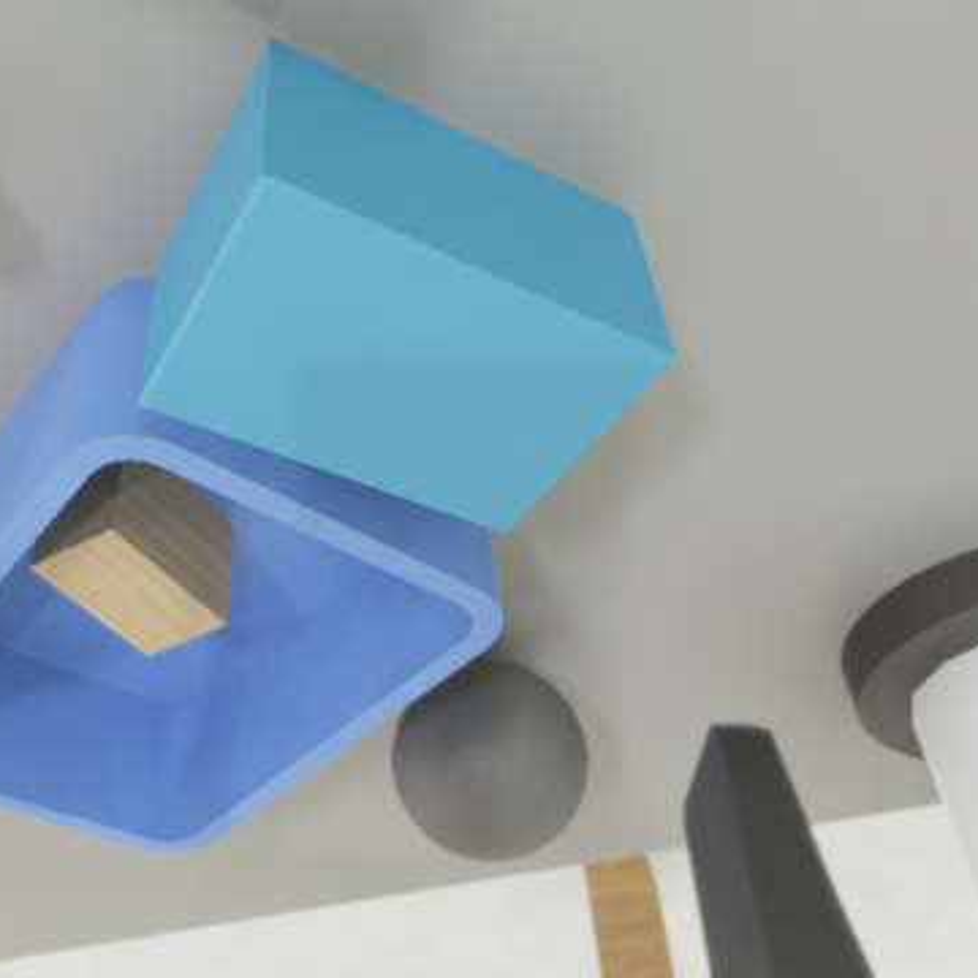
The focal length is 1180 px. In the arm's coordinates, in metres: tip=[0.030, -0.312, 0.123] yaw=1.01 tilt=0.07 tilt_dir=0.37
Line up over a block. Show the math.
Block: pixel (397, 300)
Going straight down, the gripper lands at: (307, 34)
Error right in the picture ≈ 0.014 m
Error up in the picture ≈ -0.024 m
Picture right, in the arm's axes = (cos(yaw), sin(yaw)) = (cos(1.01), sin(1.01)) = (0.532, 0.847)
Picture up, in the arm's axes = (-sin(yaw), cos(yaw)) = (-0.847, 0.532)
Move = error right × picture right + error up × picture up = 0.014 × (0.532, 0.847) + (-0.024) × (-0.847, 0.532) = (0.028, -0.001) m
Target = tip + move = (0.030, -0.312) + (0.028, -0.001) = (0.058, -0.313) m
Distance to move = √(0.028² + (-0.001)²) = 0.028 m
Lined up to begin with (within 0.02 m)? 0.028 ≥ 0.02, so no
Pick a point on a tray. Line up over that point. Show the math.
Tray: pixel (202, 702)
Going straight down, the gripper lands at: (307, 34)
Error right in the picture ≈ -0.044 m
Error up in the picture ≈ -0.211 m
Picture right, in the arm's axes = (cos(yaw), sin(yaw)) = (cos(1.01), sin(1.01)) = (0.532, 0.847)
Picture up, in the arm's axes = (-sin(yaw), cos(yaw)) = (-0.847, 0.532)
Move = error right × picture right + error up × picture up = -0.044 × (0.532, 0.847) + (-0.211) × (-0.847, 0.532) = (0.155, -0.150) m
Target = tip + move = (0.030, -0.312) + (0.155, -0.150) = (0.185, -0.462) m
Distance to move = √(0.155² + (-0.150)²) = 0.216 m
Lined up to begin with (within 0.02 m)? 0.216 ≥ 0.02, so no
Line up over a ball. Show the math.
Ball: pixel (490, 762)
Going straight down, the gripper lands at: (307, 34)
Error right in the picture ≈ 0.039 m
Error up in the picture ≈ -0.182 m
Picture right, in the arm's axes = (cos(yaw), sin(yaw)) = (cos(1.01), sin(1.01)) = (0.532, 0.847)
Picture up, in the arm's axes = (-sin(yaw), cos(yaw)) = (-0.847, 0.532)
Move = error right × picture right + error up × picture up = 0.039 × (0.532, 0.847) + (-0.182) × (-0.847, 0.532) = (0.175, -0.064) m
Target = tip + move = (0.030, -0.312) + (0.175, -0.064) = (0.205, -0.376) m
Distance to move = √(0.175² + (-0.064)²) = 0.186 m
Lined up to begin with (within 0.02 m)? 0.186 ≥ 0.02, so no
